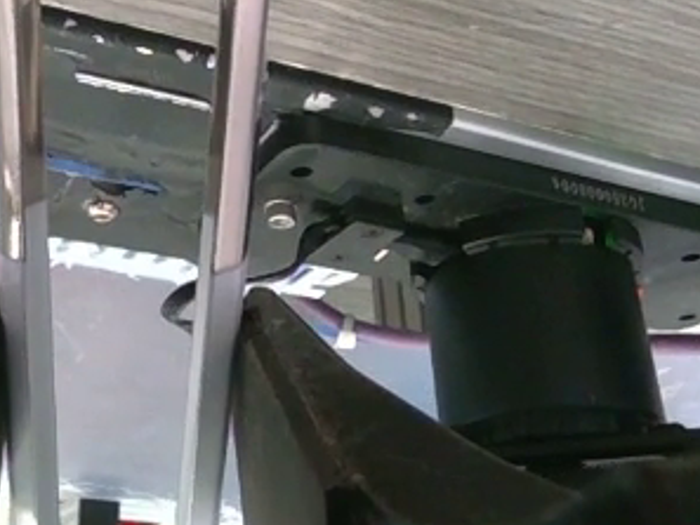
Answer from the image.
Q1. Can you tell if the surface at (536, 191) is closer to the camera than the surface at (269, 340)? (yes/no)
A1. no

Q2. please estimate depth for the surface at (366, 399)
A rough figure will do. Don't use digits.
A2. ten centimetres

Q3. From the camera, how far is the surface at (378, 203)? A rough figure will do. Don't use digits.
A3. thirty-two centimetres

